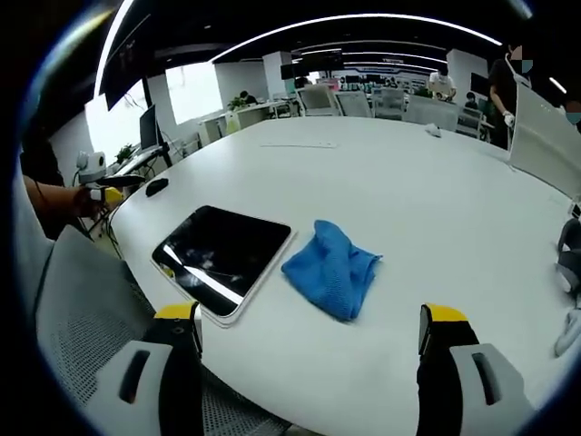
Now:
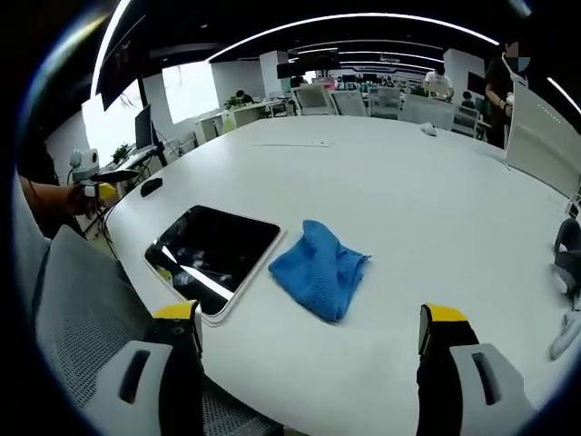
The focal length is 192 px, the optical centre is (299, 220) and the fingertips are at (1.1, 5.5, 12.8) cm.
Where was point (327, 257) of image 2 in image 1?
[339, 257]
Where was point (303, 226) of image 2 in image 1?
[315, 226]
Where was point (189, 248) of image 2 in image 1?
[197, 249]
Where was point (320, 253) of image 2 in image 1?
[332, 254]
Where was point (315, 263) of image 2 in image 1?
[328, 264]
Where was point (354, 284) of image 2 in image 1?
[367, 284]
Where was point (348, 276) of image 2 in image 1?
[360, 276]
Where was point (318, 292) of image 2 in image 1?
[332, 292]
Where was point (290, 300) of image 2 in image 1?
[303, 300]
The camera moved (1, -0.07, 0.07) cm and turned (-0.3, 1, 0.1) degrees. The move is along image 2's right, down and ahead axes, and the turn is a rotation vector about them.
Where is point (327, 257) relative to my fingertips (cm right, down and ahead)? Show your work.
Match in image 1: (339, 257)
Lens distortion: small
With the camera's turn undone = (339, 257) rotated by (0.3, -1, -0.1) degrees = (336, 256)
Parallax in x = 336 − 327 = 9 px, too small to triangulate
Depth by eye ≈ 19.7 cm
Right of the camera = (x − centre x) × depth / focal length = (327 − 299) × 19.7 / 192 = 2.9 cm
Down from the camera = (y − centre y) × depth / focal length = (257 − 220) × 19.7 / 192 = 3.8 cm
From the fingertips = (right, down, depth) − fingertips = (2.9, 3.8, 19.7) − (1.1, 5.5, 12.8) = (1.8, -1.7, 6.9) cm
Between the fingers? no
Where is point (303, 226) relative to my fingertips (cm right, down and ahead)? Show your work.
Match in image 1: (315, 226)
Lens distortion: small
With the camera's turn undone = (315, 226) rotated by (0.3, -1, -0.1) degrees = (312, 225)
Parallax in x = 312 − 303 = 9 px, too small to triangulate
Depth by eye ≈ 23.5 cm
Right of the camera = (x − centre x) × depth / focal length = (303 − 299) × 23.5 / 192 = 0.5 cm
Down from the camera = (y − centre y) × depth / focal length = (226 − 220) × 23.5 / 192 = 0.7 cm
From the fingertips = (right, down, depth) − fingertips = (0.5, 0.7, 23.5) − (1.1, 5.5, 12.8) = (-0.6, -4.8, 10.7) cm
Between the fingers? no
